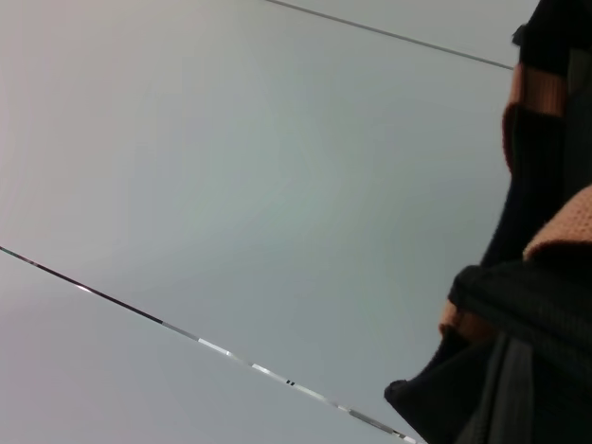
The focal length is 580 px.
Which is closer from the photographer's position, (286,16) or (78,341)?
(78,341)

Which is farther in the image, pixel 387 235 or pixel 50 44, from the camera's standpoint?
pixel 50 44

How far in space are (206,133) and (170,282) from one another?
18.1 centimetres

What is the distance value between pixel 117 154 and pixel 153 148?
4.4cm

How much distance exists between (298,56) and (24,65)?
1.160 feet

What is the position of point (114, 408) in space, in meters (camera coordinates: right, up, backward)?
(-0.184, -0.189, -0.584)

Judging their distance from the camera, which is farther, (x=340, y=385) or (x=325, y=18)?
(x=325, y=18)

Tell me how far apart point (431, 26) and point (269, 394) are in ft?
1.496

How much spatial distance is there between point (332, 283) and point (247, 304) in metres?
0.092

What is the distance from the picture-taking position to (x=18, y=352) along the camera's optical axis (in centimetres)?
61.7

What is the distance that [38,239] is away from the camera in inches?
25.89

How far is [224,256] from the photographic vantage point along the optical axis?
2.041 feet

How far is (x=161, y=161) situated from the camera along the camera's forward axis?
0.670 meters

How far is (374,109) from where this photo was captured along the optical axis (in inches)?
25.92

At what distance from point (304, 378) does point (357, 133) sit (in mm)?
274

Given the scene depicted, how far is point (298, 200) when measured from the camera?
2.076ft

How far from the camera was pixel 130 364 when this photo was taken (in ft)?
1.960

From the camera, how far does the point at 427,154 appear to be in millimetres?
631

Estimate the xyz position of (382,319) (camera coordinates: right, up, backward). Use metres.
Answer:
(0.086, -0.098, -0.577)

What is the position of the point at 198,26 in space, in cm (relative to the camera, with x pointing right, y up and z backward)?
(-12.2, 24.4, -72.6)

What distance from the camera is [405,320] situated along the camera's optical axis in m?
0.573
